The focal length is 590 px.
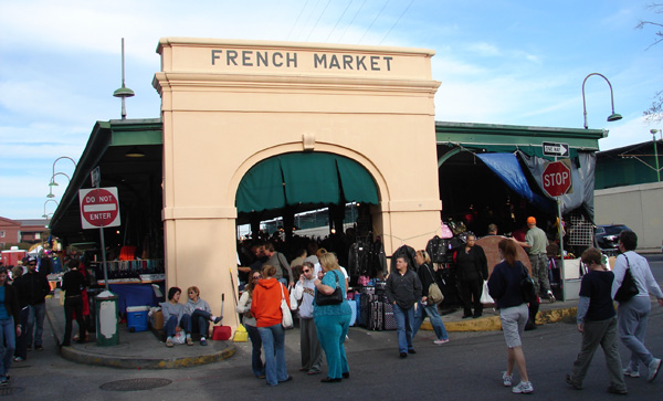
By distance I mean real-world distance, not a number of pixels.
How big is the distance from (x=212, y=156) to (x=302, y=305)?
477 centimetres

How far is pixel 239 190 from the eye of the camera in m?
12.6

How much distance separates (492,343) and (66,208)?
17529mm

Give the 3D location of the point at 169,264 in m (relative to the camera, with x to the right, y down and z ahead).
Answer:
(-3.23, 1.28, 11.83)

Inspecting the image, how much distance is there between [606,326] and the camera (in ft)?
21.0

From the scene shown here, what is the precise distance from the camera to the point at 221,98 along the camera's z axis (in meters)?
12.5

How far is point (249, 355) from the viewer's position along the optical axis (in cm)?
1022

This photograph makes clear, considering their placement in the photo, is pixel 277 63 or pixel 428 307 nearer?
pixel 428 307

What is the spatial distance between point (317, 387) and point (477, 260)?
557cm

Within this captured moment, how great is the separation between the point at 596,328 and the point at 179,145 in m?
8.61

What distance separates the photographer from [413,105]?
45.1 ft

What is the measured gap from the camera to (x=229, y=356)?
33.0 feet

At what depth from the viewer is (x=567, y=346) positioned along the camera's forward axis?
926 cm

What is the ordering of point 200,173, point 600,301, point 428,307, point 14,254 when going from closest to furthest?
point 600,301
point 428,307
point 200,173
point 14,254

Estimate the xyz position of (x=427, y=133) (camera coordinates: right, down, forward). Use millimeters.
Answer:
(2223, -1568, 13797)

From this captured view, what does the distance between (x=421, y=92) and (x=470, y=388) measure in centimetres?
833

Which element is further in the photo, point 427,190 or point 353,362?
point 427,190

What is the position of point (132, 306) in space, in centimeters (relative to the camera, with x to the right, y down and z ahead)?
(-442, 235, 1313)

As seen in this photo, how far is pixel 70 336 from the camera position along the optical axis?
11055mm

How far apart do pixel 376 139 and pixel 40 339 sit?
8215 mm

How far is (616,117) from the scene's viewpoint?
71.7 feet

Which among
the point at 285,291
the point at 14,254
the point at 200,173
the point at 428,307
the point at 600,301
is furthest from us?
the point at 14,254

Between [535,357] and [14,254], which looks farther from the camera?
[14,254]
